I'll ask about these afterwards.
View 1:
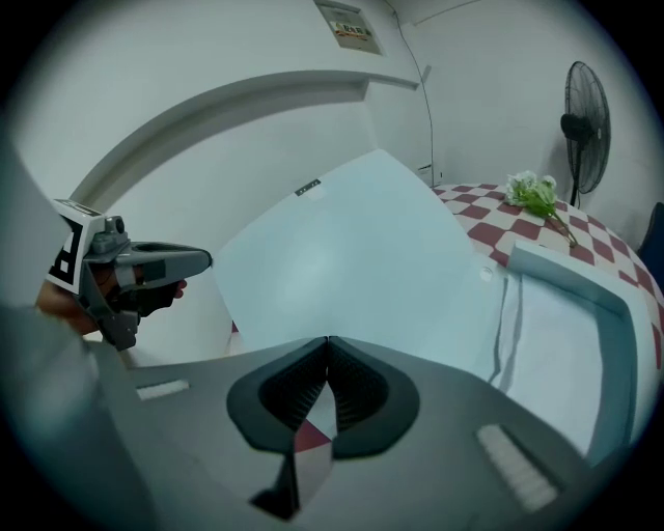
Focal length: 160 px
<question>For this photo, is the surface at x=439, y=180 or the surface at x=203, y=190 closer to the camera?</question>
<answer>the surface at x=203, y=190</answer>
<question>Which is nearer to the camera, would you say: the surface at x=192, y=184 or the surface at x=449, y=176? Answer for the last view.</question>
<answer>the surface at x=192, y=184</answer>
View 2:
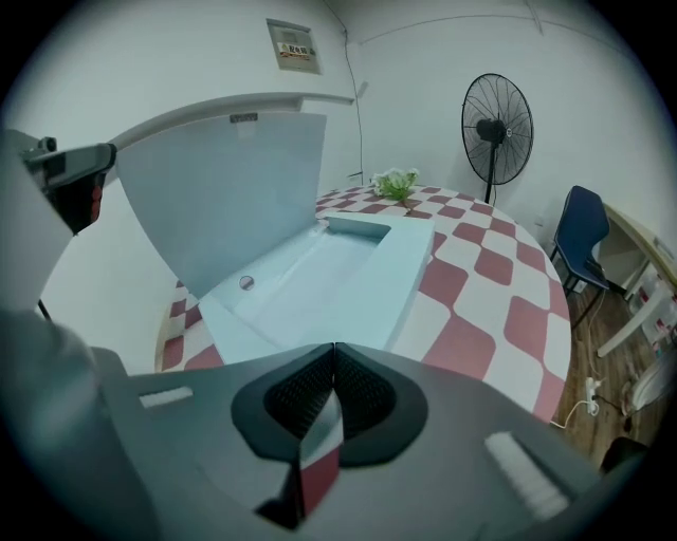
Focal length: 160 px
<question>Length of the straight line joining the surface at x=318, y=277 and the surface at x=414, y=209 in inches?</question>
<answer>13.5 in</answer>
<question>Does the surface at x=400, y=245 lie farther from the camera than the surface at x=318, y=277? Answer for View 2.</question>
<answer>no</answer>
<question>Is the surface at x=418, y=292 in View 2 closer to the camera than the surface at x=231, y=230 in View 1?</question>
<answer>yes</answer>
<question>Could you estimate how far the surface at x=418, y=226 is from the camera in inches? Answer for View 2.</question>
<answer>9.0 in</answer>
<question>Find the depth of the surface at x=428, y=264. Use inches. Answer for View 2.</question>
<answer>9.5 in</answer>
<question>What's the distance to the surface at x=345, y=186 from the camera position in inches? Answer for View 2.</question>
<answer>59.9 in</answer>
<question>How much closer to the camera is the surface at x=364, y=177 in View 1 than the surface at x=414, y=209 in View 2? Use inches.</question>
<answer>8.5 in</answer>
